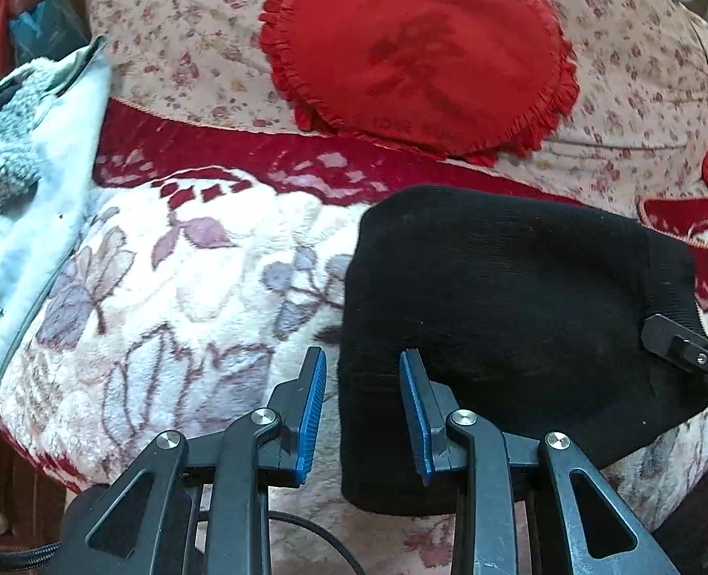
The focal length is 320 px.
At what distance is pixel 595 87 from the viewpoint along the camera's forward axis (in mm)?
355

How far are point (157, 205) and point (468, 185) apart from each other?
0.311 meters

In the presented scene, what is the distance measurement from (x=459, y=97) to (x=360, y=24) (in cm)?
14.7

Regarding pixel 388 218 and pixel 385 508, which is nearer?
pixel 385 508

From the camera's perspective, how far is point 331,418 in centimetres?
16.9

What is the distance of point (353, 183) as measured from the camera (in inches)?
10.85

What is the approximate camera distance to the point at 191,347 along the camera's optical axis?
0.595 ft

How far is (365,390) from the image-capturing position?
13.3cm

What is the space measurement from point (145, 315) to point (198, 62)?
45.8cm

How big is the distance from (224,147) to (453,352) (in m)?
0.328

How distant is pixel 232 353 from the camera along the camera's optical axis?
0.589 ft

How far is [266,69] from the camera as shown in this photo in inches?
15.50

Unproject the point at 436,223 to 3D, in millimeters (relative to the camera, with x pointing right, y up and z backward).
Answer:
(40, 31, -149)

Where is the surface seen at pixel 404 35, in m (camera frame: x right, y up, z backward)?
(0.056, 0.284, -0.273)

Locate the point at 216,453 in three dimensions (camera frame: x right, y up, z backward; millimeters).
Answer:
(-36, -43, -69)

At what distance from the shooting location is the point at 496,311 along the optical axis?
5.30 inches

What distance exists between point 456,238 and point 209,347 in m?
0.156

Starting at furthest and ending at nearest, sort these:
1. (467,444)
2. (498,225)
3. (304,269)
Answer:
(304,269) → (498,225) → (467,444)

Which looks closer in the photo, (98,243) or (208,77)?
(98,243)

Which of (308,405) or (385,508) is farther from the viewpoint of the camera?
(385,508)

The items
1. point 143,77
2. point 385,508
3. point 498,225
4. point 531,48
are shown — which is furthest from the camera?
point 143,77

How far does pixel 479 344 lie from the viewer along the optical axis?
0.131 m

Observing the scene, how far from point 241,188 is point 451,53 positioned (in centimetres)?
27.9
